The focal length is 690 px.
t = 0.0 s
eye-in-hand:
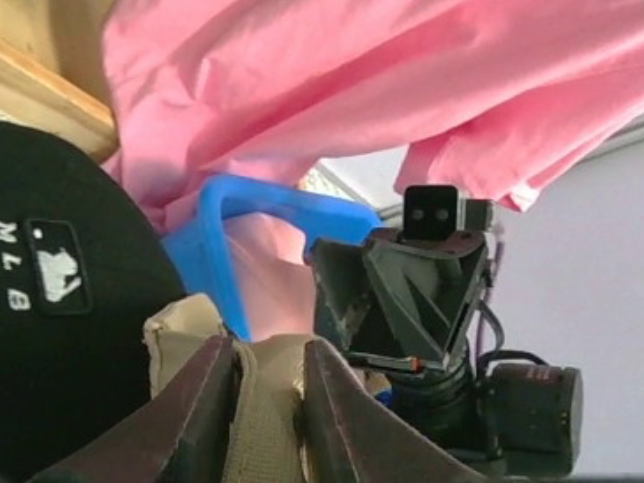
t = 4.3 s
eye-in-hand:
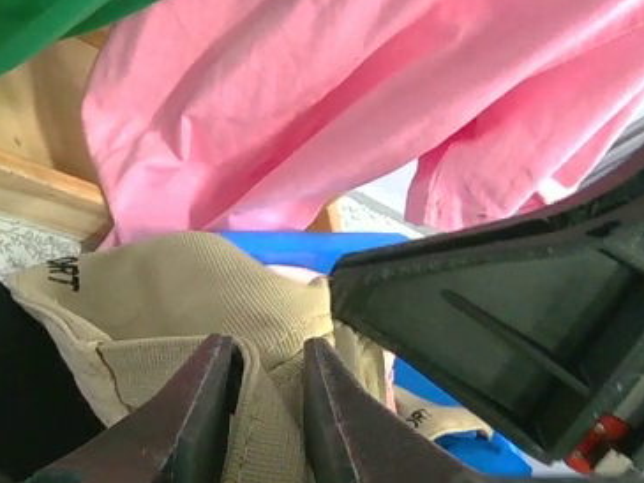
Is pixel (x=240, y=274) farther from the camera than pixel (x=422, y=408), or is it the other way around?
pixel (x=422, y=408)
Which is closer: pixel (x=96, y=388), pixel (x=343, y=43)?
pixel (x=96, y=388)
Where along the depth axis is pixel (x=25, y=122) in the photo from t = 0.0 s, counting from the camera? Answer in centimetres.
50
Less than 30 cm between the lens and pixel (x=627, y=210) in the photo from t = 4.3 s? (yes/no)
Yes.
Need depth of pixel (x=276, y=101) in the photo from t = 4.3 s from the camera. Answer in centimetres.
49
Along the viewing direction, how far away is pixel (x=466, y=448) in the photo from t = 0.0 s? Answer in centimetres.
46
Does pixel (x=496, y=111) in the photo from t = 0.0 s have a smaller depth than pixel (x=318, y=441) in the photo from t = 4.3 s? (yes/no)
No.
